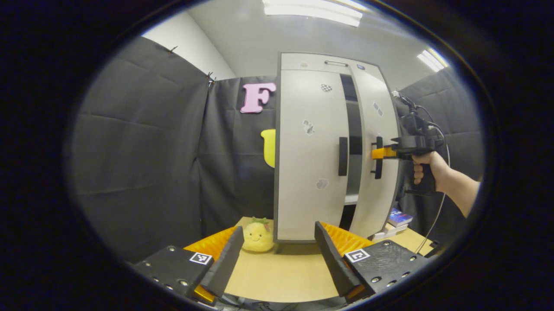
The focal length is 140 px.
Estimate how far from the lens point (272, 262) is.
0.490 m
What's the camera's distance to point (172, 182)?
0.760 m
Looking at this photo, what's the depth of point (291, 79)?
0.534 m
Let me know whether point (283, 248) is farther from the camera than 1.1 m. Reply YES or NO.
NO
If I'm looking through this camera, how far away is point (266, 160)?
1.046 m
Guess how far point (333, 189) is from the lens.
0.515 m
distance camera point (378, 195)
0.474 m
